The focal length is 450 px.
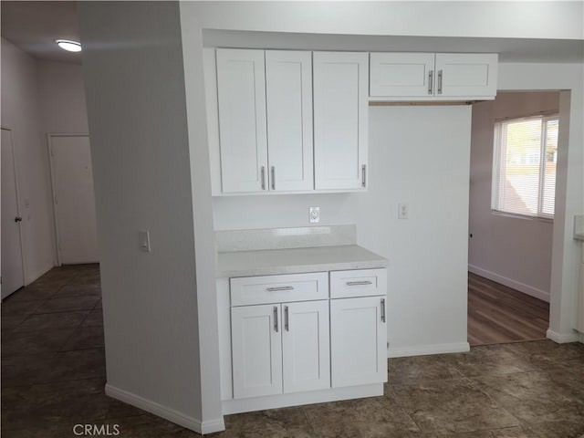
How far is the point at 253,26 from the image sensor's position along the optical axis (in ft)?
7.94

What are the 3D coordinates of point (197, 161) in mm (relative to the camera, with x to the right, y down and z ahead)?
(-488, -299, 2334)

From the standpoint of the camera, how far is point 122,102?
8.30 feet

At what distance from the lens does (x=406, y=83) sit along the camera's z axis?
2955 mm

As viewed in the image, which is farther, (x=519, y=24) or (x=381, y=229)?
(x=381, y=229)

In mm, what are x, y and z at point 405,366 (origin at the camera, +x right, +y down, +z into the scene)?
(827, 1073, 3289)

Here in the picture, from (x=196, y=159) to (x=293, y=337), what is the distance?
119 centimetres

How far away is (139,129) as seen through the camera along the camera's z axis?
8.18 ft

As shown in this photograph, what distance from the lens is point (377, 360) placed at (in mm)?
2807

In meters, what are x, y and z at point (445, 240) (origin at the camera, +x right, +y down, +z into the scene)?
(1.17, 0.16, 3.43)

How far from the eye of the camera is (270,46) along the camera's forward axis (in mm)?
2701

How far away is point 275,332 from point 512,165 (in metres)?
3.94

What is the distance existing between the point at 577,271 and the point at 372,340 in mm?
2008

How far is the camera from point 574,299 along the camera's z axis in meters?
3.64

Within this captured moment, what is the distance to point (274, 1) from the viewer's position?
2.43m

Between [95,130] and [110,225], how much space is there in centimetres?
57

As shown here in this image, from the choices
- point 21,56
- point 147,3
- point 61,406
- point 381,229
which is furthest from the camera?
point 21,56

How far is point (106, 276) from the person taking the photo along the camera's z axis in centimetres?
280

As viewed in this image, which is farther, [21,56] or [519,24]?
[21,56]

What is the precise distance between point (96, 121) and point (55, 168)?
15.5ft

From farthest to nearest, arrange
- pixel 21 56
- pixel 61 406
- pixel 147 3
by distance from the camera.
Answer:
1. pixel 21 56
2. pixel 61 406
3. pixel 147 3

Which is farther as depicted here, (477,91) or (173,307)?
(477,91)

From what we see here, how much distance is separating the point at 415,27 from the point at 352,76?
0.46m
